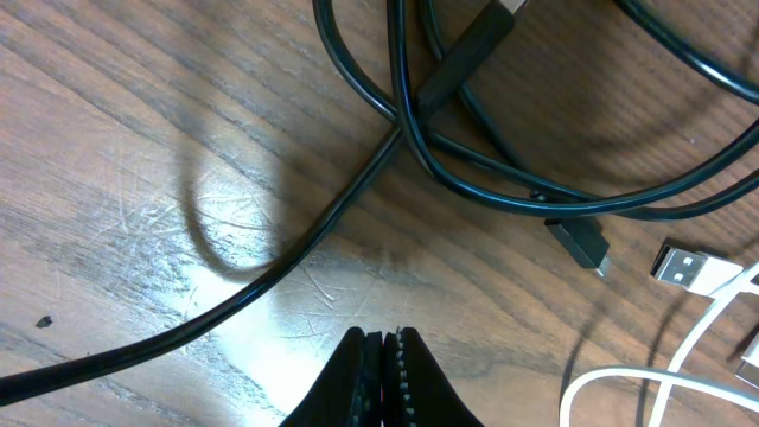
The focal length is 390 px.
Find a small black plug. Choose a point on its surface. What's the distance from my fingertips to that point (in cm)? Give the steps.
Where the fingertips would meet: pixel (378, 350), depth ≈ 9.5 cm
Small black plug: pixel (581, 242), depth ≈ 11.9 cm
Ahead = object depth - fingertip depth = 11.9 - 9.5 = 2.4 cm
Right of the fingertips ≈ 6.3 cm
Down from the fingertips ≈ -2.5 cm
Straight-line distance = √(ahead² + right² + down²) = √(2.4² + 6.3² + (-2.5)²) = 7.2 cm
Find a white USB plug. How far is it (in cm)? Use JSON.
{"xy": [688, 267], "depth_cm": 12.9}
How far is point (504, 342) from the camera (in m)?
0.132
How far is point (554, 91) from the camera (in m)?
0.114
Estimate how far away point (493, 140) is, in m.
0.113
